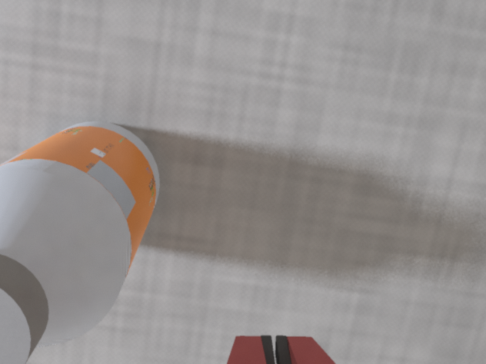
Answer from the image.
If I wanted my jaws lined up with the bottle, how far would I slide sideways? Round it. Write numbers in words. six centimetres to the left
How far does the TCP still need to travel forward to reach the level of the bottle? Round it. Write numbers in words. three centimetres
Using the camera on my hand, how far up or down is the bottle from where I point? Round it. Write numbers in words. one centimetre up
